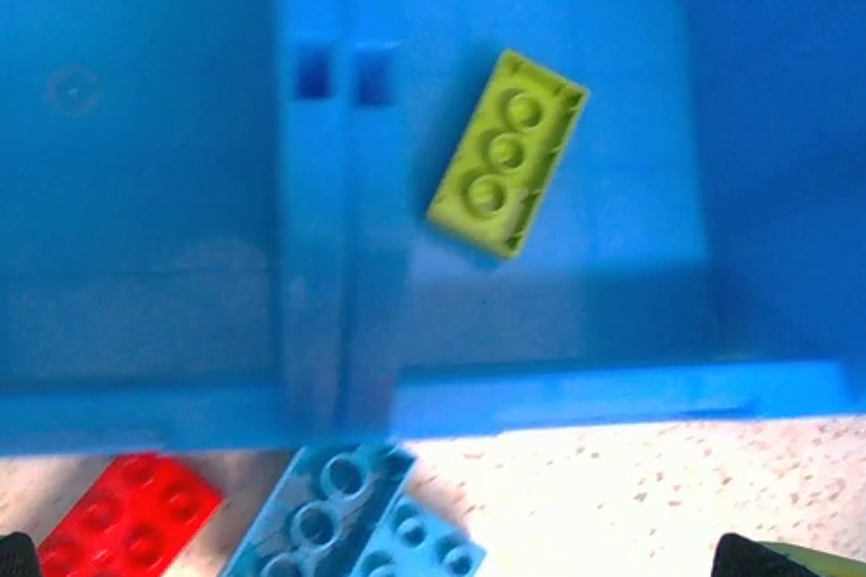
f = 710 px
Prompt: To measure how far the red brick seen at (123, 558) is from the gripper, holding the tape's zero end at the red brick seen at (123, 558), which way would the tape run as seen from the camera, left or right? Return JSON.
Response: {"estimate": "right"}

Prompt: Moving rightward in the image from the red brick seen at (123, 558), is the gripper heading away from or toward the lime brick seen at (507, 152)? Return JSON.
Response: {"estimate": "toward"}

